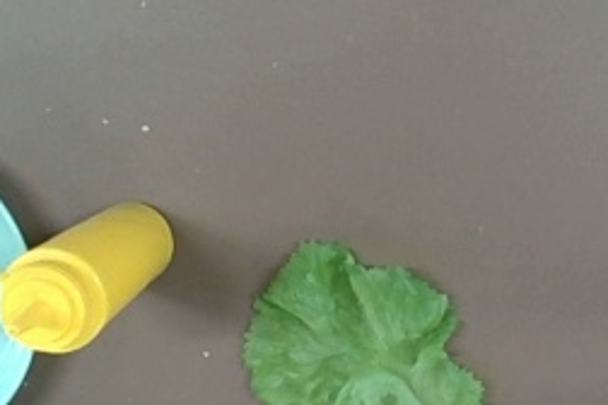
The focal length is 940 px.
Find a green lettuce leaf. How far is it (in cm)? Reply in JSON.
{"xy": [348, 360], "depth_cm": 54.8}
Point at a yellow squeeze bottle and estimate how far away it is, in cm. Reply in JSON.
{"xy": [63, 292], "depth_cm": 39.5}
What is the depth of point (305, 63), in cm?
51.8
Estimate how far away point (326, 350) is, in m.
0.55
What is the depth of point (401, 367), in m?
0.55
